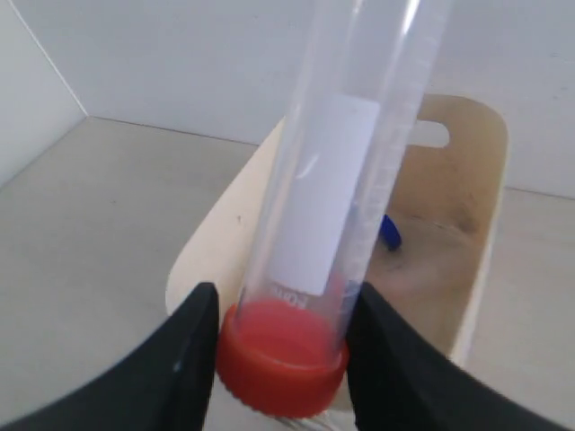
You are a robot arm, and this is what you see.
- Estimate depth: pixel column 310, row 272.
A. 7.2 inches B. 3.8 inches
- B. 3.8 inches
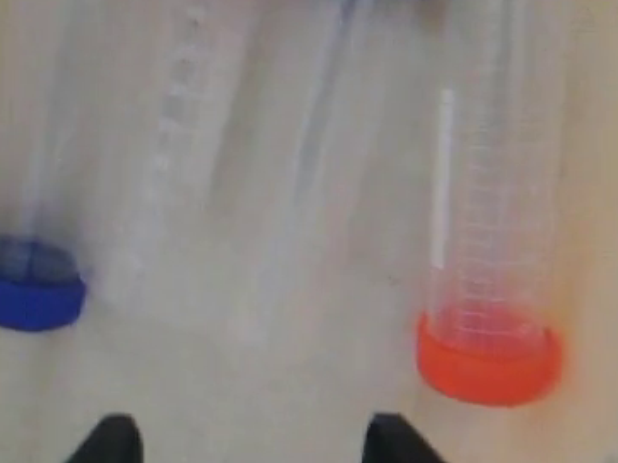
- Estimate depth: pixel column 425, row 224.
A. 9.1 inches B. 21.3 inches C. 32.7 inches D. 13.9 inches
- A. 9.1 inches
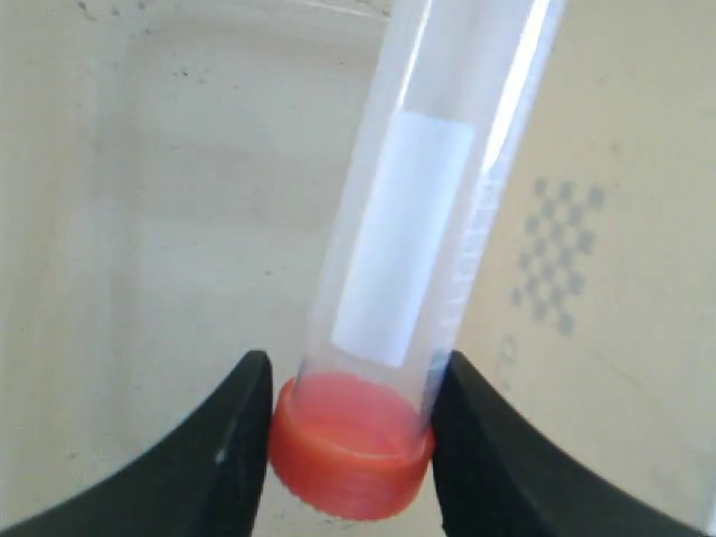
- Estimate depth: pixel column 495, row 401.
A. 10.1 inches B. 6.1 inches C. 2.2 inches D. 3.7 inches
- D. 3.7 inches
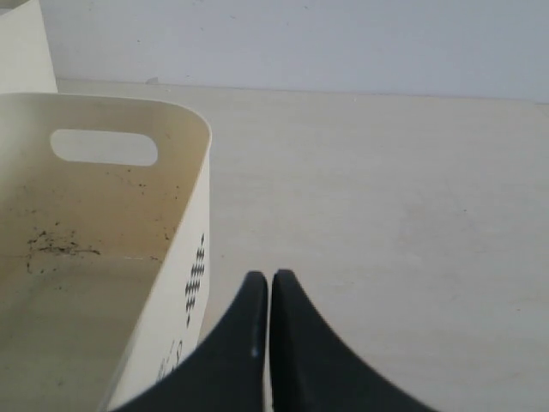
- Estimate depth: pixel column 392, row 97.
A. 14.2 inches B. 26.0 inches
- B. 26.0 inches
